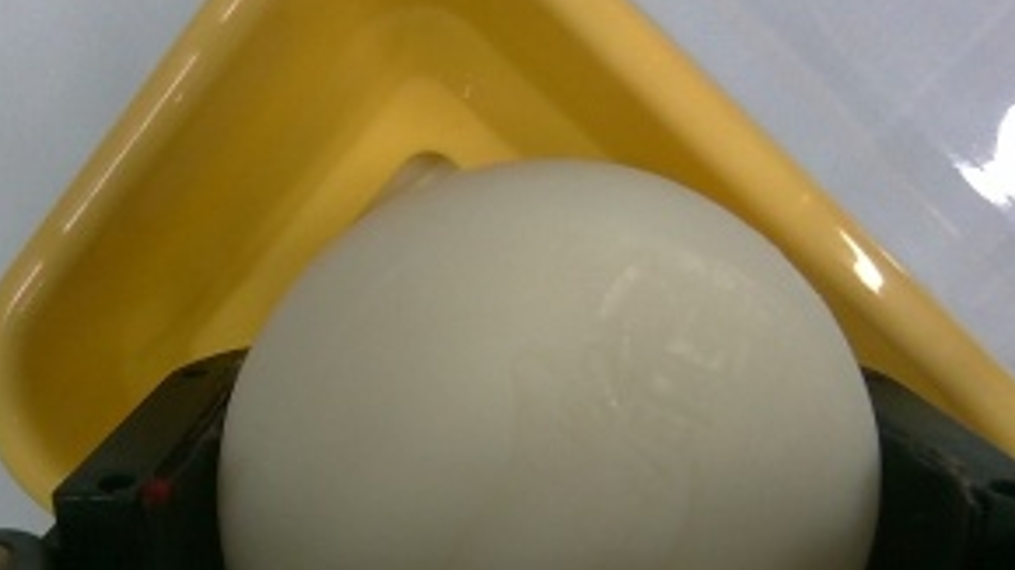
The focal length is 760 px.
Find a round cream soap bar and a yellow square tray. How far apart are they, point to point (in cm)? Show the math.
Round cream soap bar: at (551, 459), depth ~ 6.8 cm
Yellow square tray: at (351, 64), depth ~ 10.5 cm
Offset across the image ~ 5.6 cm
Depth offset = 10.5 - 6.8 = 3.7 cm
Straight-line distance = sqrt(offset across the image**2 + depth offset**2) = sqrt(5.6**2 + 3.7**2) = 6.7 cm
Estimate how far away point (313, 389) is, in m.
0.07
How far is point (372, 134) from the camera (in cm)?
11.3
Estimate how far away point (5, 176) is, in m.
0.13
